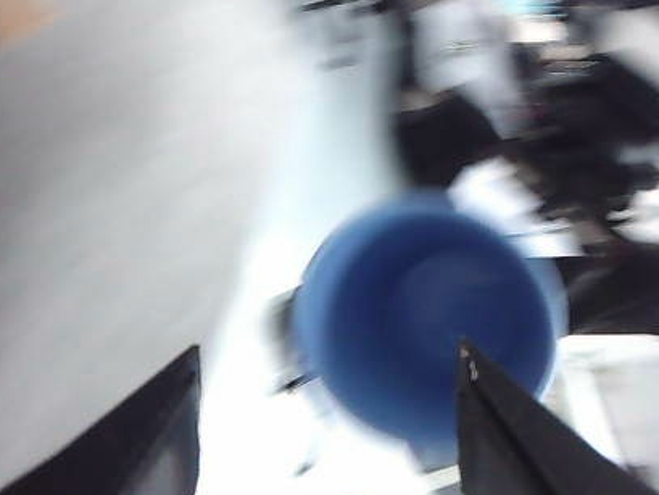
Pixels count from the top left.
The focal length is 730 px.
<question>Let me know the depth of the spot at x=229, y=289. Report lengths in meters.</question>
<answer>0.582 meters.</answer>
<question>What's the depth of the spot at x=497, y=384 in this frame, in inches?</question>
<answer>It's about 4.3 inches away.</answer>
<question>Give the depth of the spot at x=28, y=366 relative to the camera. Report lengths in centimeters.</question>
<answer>37.7 centimeters or so.</answer>
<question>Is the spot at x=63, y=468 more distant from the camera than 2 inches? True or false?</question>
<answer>true</answer>
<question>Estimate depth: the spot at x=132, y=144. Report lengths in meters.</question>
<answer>About 0.517 meters.</answer>
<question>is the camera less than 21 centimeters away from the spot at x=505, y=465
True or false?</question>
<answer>true</answer>
